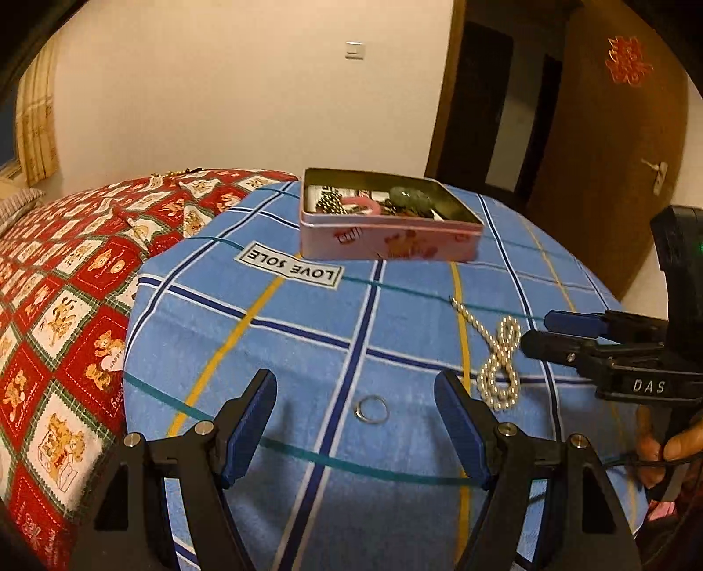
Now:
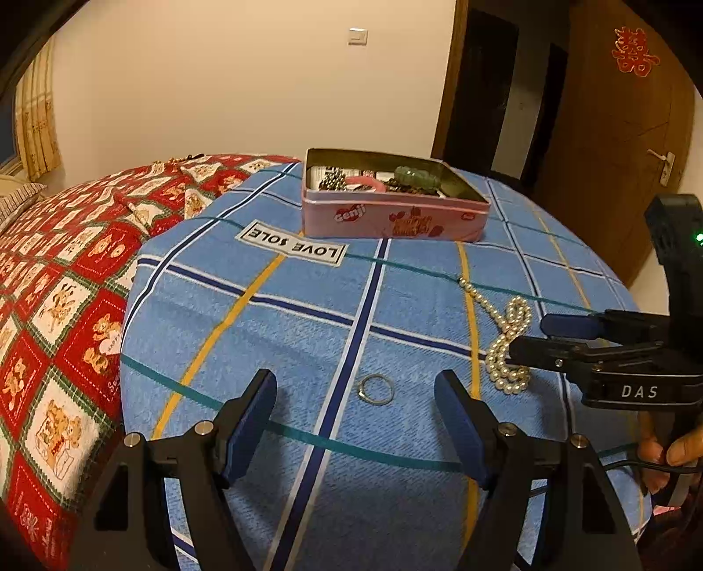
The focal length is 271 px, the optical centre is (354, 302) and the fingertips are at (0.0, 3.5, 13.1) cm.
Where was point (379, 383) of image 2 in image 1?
[375, 404]
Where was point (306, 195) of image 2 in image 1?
[304, 218]
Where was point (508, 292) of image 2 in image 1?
[499, 312]
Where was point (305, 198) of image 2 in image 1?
[303, 221]
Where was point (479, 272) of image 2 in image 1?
[471, 293]
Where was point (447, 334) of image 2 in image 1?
[440, 355]
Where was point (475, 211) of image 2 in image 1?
[468, 232]
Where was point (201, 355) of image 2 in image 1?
[204, 377]
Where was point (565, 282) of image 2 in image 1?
[556, 299]
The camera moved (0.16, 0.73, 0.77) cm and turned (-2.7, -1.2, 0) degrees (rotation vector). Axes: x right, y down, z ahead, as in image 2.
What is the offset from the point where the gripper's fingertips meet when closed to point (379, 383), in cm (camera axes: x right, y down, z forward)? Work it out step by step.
Same point in image 1: (375, 404)
Lens distortion: small
Corrected for the turn = (375, 404) rotated by (2.7, 1.2, 0) degrees = (380, 390)
Shift in y = 390 − 383 = 7 px, too small to triangulate
Depth by eye ≈ 14.4 cm
Right of the camera ≈ 1.4 cm
Down from the camera ≈ 4.5 cm
From the fingertips = (right, down, depth) − fingertips = (1.4, 4.5, 14.4) − (0.0, 3.5, 13.1) = (1.4, 1.0, 1.3) cm
Is that point where the fingertips would close? maybe
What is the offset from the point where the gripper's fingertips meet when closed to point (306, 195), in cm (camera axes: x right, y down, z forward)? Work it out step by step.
Same point in image 1: (304, 218)
Lens distortion: small
Corrected for the turn = (304, 218) rotated by (2.7, 1.2, 0) degrees = (309, 204)
Shift in y = 204 − 195 = 9 px, too small to triangulate
Depth by eye ≈ 21.9 cm
Right of the camera ≈ -4.1 cm
Down from the camera ≈ -9.3 cm
From the fingertips = (right, down, depth) − fingertips = (-4.1, -9.3, 21.9) − (0.0, 3.5, 13.1) = (-4.1, -12.8, 8.8) cm
Is that point where the fingertips would close? no
